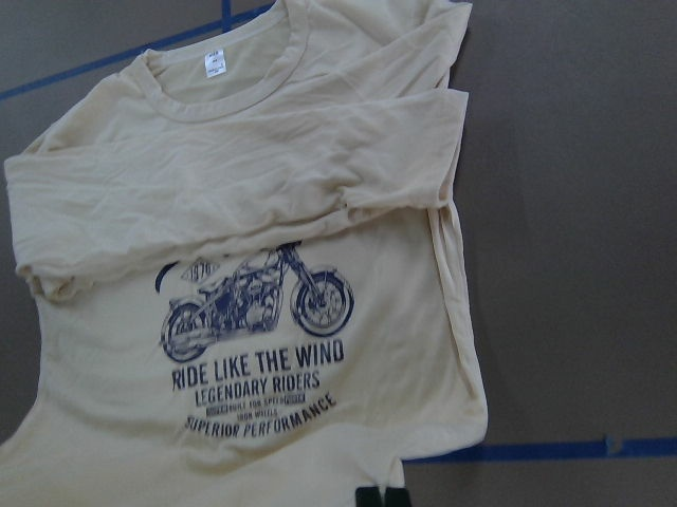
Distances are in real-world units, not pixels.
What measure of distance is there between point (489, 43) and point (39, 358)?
0.492m

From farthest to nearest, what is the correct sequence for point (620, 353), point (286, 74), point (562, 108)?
point (286, 74) > point (562, 108) > point (620, 353)

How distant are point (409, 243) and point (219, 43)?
278 millimetres

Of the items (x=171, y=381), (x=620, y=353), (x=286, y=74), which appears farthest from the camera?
(x=286, y=74)

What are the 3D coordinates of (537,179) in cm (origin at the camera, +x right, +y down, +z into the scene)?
(14.3, -5.3, 35.4)

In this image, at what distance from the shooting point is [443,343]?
1.130 ft

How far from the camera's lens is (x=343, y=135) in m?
0.408

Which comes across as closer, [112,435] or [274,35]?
[112,435]

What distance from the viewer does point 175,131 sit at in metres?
0.454

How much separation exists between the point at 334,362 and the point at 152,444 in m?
0.169

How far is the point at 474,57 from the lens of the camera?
390 mm

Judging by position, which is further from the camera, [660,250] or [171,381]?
[171,381]

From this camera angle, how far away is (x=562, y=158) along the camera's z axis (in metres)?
0.351

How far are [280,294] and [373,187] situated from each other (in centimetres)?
11.2

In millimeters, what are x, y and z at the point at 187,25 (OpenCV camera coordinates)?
(-154, -230, 496)

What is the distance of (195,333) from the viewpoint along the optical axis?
41.0 centimetres

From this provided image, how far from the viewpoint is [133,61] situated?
490 mm

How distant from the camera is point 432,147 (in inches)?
14.76

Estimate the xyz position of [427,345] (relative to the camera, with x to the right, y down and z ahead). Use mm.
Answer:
(62, 67, 347)

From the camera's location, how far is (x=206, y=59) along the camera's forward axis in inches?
18.52

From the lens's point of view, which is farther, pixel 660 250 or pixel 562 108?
pixel 562 108

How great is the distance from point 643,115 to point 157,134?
15.88 inches

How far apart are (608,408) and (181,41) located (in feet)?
1.614
